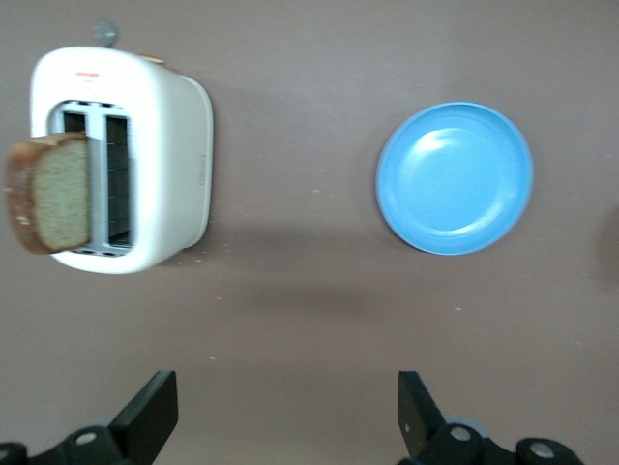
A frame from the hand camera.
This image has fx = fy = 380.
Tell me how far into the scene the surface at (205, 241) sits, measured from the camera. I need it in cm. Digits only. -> 54
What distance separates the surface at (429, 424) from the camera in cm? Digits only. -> 11
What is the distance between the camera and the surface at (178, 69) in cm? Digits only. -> 49
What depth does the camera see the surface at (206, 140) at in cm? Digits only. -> 49
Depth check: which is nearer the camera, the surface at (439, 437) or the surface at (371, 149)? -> surface at (439, 437)
